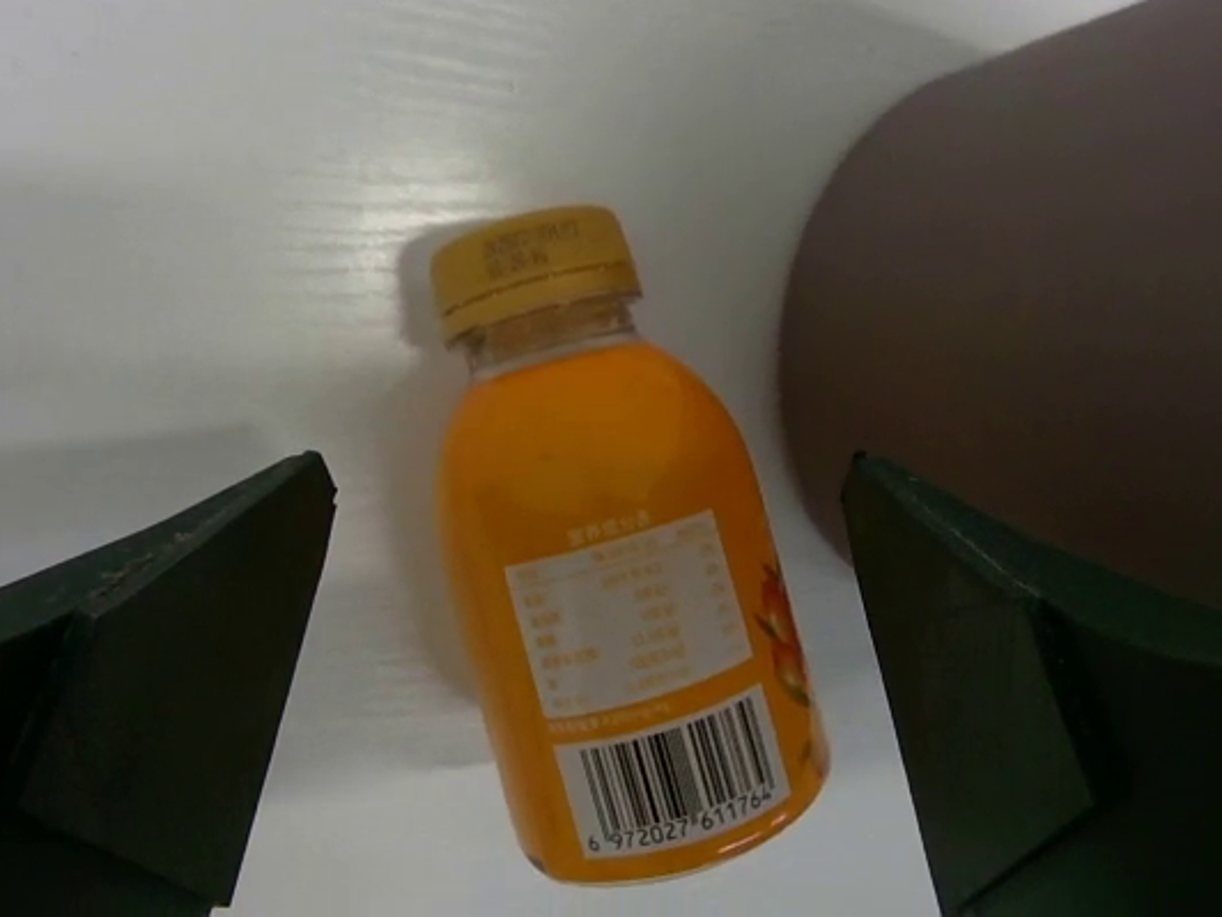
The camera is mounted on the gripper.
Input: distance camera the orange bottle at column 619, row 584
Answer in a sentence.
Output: I'd estimate 14.7 centimeters.
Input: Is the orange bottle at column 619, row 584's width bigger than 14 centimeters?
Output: No.
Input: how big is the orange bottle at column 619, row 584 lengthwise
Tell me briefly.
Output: 11.4 centimeters, roughly.
